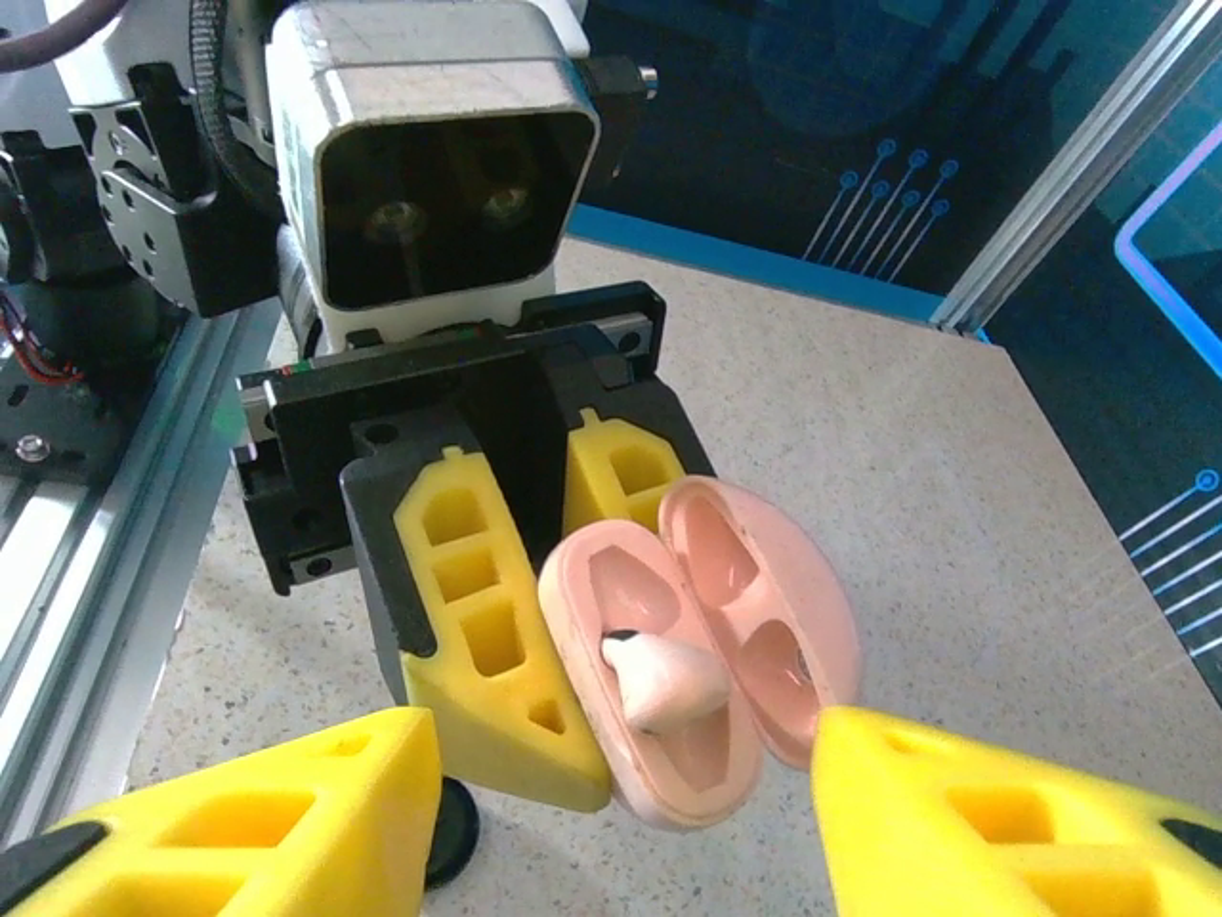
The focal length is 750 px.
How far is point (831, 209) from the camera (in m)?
0.77
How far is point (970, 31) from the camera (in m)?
0.65
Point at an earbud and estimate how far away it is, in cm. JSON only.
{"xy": [673, 682], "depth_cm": 10.4}
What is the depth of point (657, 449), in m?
0.15
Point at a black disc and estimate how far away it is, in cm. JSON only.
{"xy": [455, 835], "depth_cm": 32.0}
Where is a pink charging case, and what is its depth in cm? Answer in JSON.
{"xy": [732, 581], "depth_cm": 12.1}
